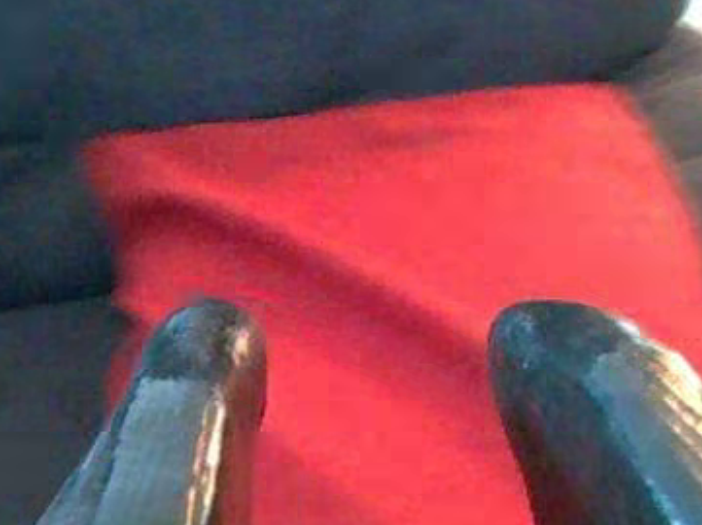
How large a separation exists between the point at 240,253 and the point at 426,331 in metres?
0.133

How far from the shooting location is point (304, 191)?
48.5 cm

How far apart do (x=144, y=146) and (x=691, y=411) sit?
0.530 metres

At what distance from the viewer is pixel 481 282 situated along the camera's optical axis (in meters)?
0.398

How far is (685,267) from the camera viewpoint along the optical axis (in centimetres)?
42.6

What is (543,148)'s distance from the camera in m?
0.513

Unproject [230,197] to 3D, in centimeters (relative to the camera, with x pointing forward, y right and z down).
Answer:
(47.9, -7.5, -4.0)

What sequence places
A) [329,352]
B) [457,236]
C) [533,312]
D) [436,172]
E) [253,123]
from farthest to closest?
[253,123] → [436,172] → [457,236] → [329,352] → [533,312]

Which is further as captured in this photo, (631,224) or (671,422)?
(631,224)

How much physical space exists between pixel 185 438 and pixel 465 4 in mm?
583

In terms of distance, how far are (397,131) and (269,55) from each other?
12.1 centimetres

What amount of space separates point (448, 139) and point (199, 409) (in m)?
0.478

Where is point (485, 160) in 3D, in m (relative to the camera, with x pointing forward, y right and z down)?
(0.503, 0.083, -0.063)

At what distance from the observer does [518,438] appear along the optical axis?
3.54 inches

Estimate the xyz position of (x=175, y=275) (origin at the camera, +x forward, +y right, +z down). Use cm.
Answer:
(45.7, -10.4, 0.7)

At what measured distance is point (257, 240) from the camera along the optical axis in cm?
44.6

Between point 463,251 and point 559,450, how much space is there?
0.351m

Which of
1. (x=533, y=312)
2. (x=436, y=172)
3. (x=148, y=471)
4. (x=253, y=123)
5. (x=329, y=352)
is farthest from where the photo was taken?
(x=253, y=123)

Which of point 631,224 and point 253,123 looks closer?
point 631,224

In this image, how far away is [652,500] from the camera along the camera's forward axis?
0.062 meters

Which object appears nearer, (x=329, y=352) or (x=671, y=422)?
(x=671, y=422)

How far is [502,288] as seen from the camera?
0.394 metres

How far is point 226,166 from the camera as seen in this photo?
1.710ft
